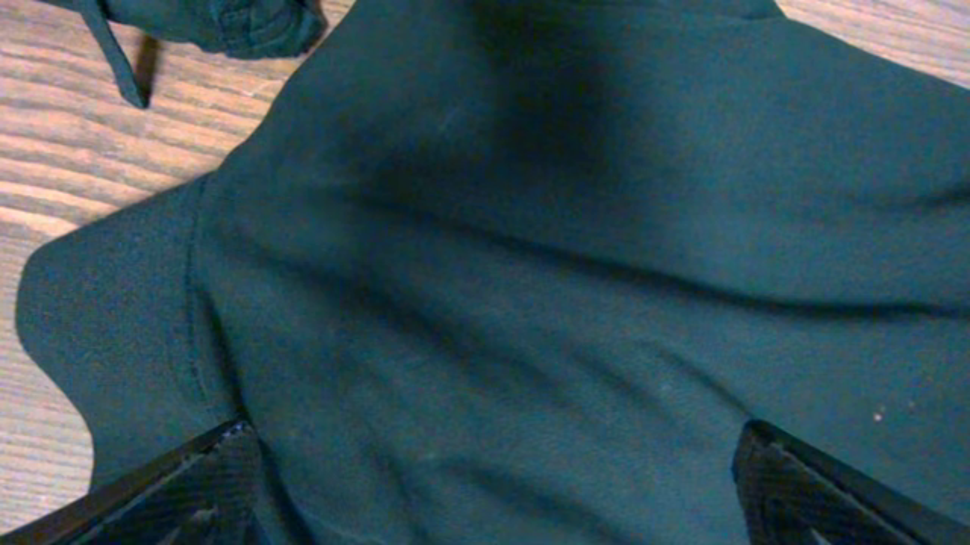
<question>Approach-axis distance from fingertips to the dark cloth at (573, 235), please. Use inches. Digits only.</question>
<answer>5.3</answer>
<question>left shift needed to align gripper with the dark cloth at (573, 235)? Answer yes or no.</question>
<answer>no</answer>
